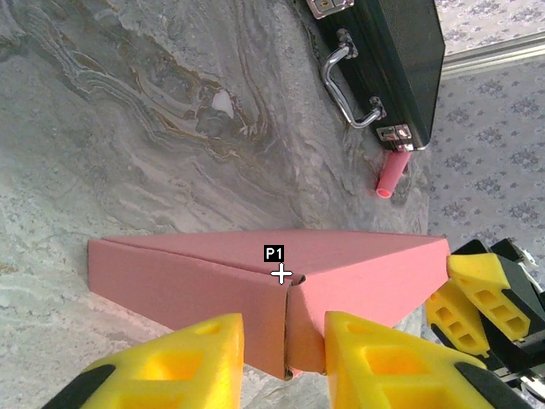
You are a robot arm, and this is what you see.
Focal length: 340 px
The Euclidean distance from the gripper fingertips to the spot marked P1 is 0.7 inches.
